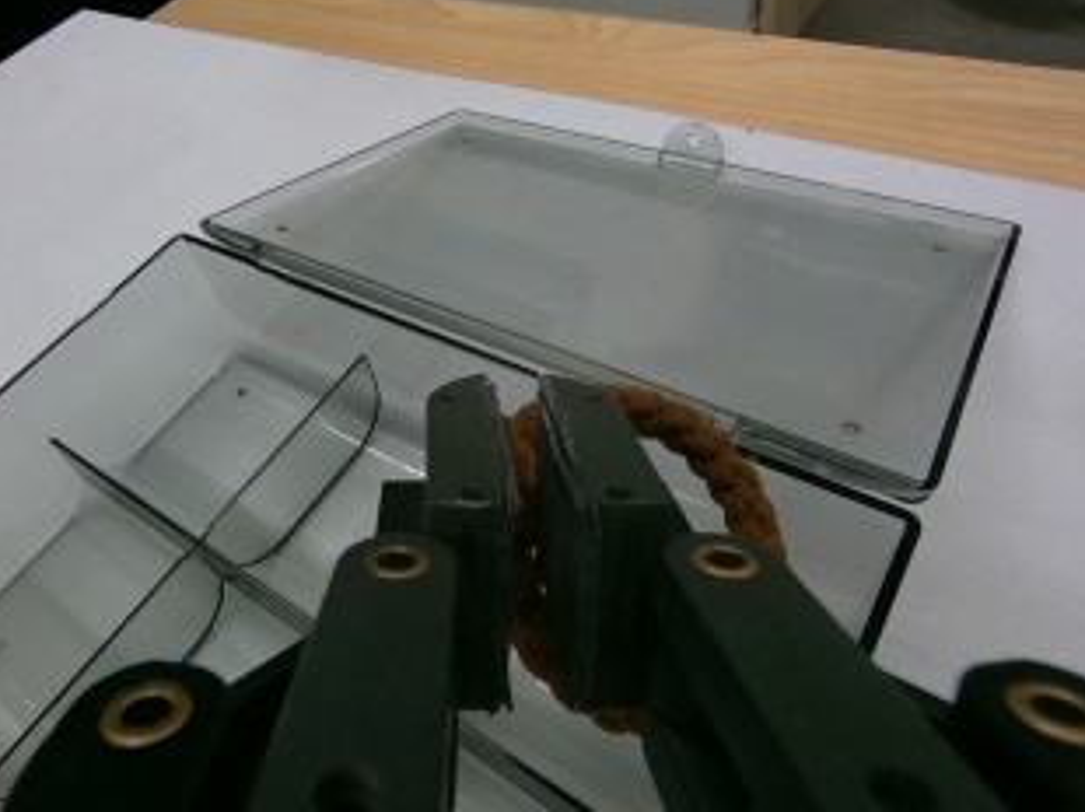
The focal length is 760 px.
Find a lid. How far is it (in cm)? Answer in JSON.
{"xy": [778, 295], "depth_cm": 20.3}
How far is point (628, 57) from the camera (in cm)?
33.5
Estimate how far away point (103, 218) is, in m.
0.302
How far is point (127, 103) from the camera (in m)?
0.363
